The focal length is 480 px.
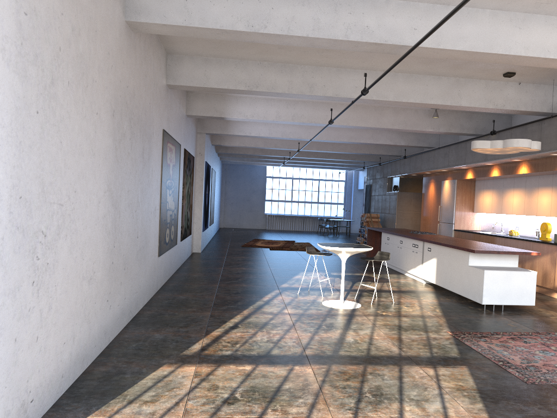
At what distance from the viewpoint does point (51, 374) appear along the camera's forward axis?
3.54m

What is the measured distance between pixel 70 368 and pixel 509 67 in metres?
7.60

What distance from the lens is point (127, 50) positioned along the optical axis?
5371 mm

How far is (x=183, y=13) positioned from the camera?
527 cm

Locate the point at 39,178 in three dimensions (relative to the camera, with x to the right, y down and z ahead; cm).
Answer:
(-172, -27, 318)

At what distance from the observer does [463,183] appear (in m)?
13.5

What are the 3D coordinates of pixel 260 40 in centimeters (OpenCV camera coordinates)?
(-45, -210, 563)

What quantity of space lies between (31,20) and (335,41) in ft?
11.3

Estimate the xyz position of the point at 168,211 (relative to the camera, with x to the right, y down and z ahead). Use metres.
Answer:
(-2.41, -0.15, 8.93)

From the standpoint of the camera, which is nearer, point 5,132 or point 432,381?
point 5,132

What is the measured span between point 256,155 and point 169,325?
574 inches

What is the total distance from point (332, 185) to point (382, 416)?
24.4 m

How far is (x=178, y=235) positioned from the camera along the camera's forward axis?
1047 centimetres

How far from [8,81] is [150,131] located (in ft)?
13.8

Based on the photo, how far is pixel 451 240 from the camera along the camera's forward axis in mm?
9780

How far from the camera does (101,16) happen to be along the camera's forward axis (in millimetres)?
4386

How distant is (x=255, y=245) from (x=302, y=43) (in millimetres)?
11591

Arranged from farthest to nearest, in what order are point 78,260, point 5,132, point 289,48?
point 289,48
point 78,260
point 5,132

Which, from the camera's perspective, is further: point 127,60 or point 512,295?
point 512,295

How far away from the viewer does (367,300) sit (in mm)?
8142

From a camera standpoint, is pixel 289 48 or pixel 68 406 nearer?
pixel 68 406

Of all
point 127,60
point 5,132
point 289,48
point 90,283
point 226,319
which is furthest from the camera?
point 289,48

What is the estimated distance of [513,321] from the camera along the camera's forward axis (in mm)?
7062
